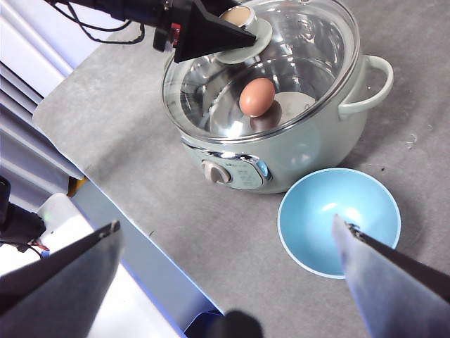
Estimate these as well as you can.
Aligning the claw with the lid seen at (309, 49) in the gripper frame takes 10.1cm to the right and 6.6cm up.
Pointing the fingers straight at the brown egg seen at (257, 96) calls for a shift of 3.6cm to the right and 1.0cm up.
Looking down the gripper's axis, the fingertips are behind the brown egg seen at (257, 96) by 30.2cm.
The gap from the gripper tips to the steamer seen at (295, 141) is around 20.6cm.
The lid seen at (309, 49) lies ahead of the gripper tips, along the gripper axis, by 31.3cm.
